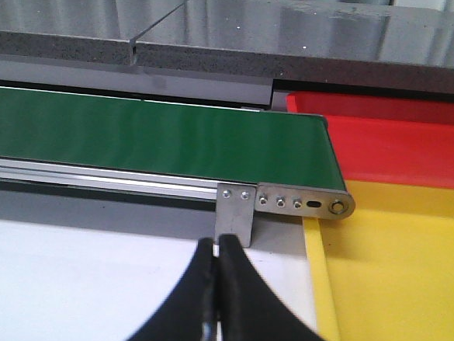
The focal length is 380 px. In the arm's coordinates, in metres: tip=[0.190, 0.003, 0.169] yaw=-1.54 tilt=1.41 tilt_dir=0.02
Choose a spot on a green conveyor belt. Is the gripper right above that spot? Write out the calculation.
Green conveyor belt: at (66, 128)
Where the gripper would land: below the picture
Offset right in the picture ≈ -0.154 m
Offset up in the picture ≈ 0.271 m
Picture right, in the arm's axes = (cos(yaw), sin(yaw)) = (cos(-1.54), sin(-1.54)) = (0.031, -1.000)
Picture up, in the arm's axes = (-sin(yaw), cos(yaw)) = (1.000, 0.031)
Move = offset right × picture right + offset up × picture up = -0.154 × (0.031, -1.000) + 0.271 × (1.000, 0.031) = (0.266, 0.162) m
New position = tip + move = (0.190, 0.003) + (0.266, 0.162) = (0.456, 0.165) m
Distance to move = √(0.266² + 0.162²) = 0.311 m
Lined up (within 0.02 m)? 0.311 ≥ 0.02, so no
